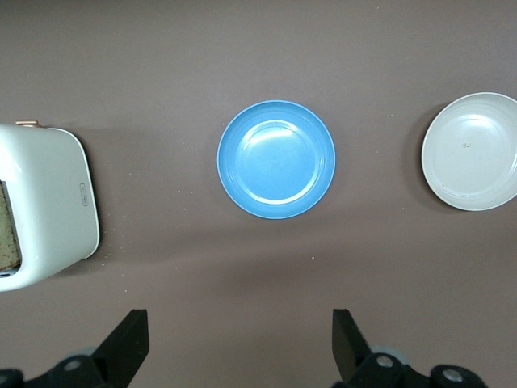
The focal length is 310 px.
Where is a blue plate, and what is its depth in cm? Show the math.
Pixel: (275, 153)
Endpoints: (276, 100), (276, 218)
Span in the image = 218 - 100 = 118 px
True span ~ 19.9 cm
Distance = focal length * true span / span in the image = 310 * 19.9 / 118 = 52.3 cm
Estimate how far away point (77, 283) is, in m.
0.581
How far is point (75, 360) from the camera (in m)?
0.105
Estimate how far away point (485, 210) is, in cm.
55.7
